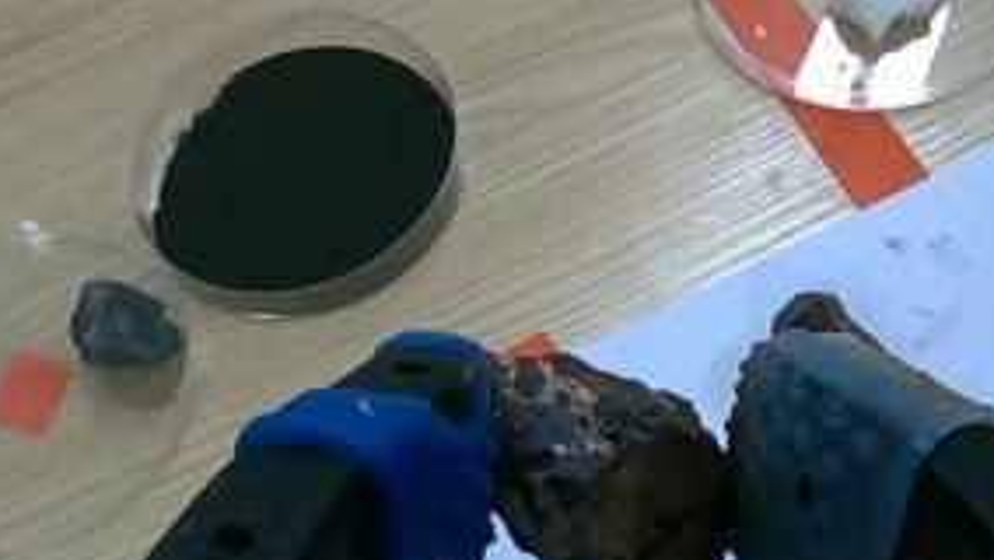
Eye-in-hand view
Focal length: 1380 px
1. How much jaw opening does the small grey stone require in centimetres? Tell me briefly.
Maybe 3 centimeters.
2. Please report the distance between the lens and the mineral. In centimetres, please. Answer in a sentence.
It's about 14 centimeters away.
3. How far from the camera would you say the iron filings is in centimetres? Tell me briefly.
37 centimeters or so.
